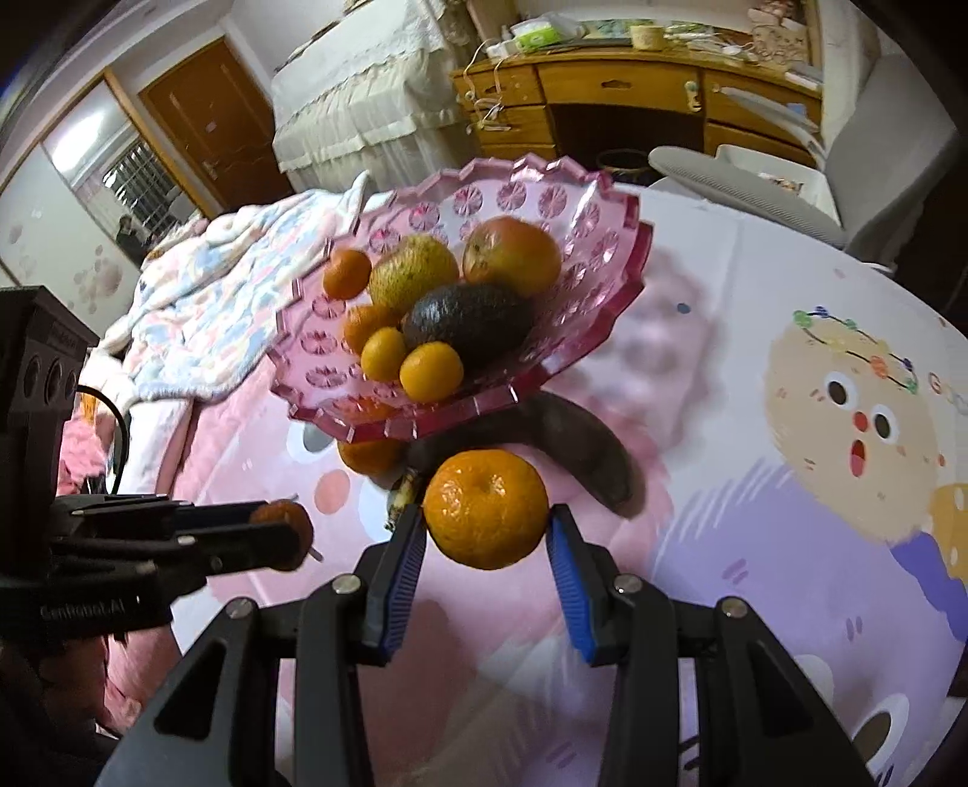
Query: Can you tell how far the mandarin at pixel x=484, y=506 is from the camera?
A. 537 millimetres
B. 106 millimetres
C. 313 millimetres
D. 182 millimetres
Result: B
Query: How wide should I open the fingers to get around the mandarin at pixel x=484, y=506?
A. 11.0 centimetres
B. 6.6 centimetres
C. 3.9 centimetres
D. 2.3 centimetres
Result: C
